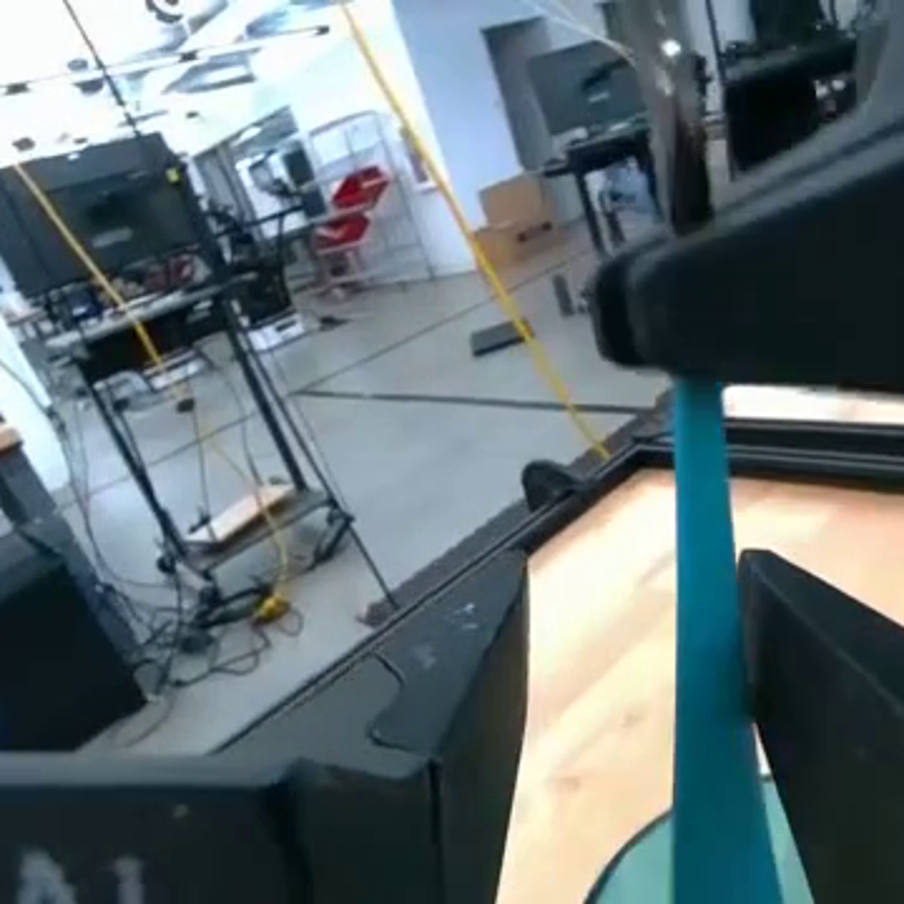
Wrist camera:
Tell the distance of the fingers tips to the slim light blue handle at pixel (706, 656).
1.6 centimetres
